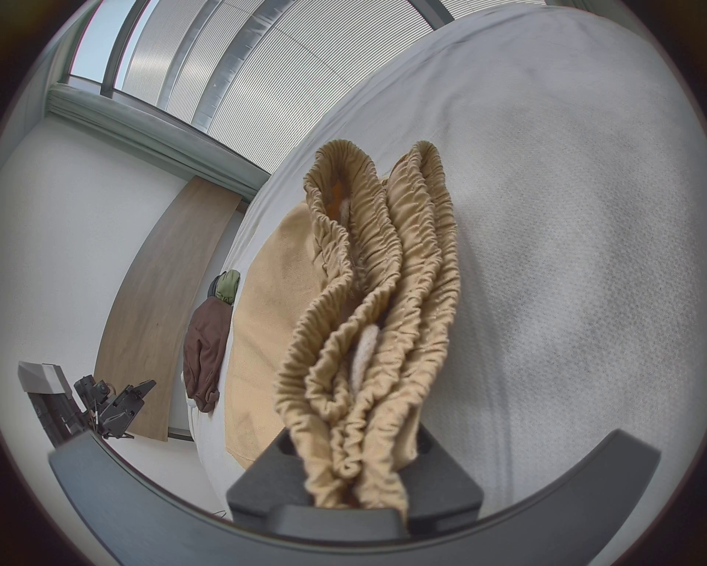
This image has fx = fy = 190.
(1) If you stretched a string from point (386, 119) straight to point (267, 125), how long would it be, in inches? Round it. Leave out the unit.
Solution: 45
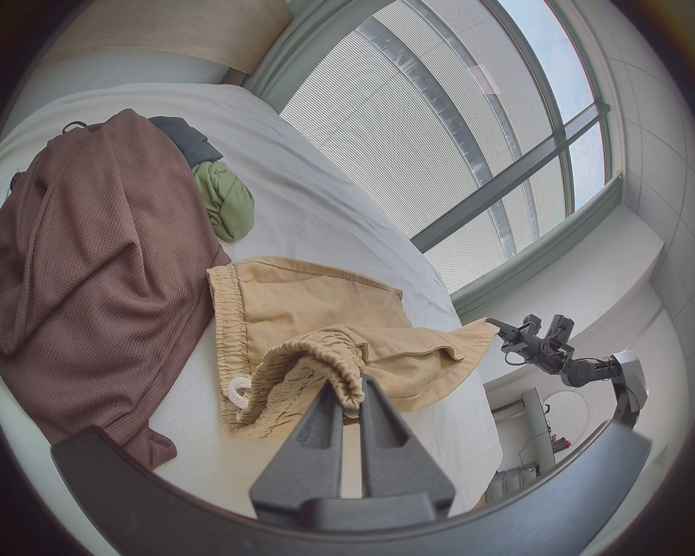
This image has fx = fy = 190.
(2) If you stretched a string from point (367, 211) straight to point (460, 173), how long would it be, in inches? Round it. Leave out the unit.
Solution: 35
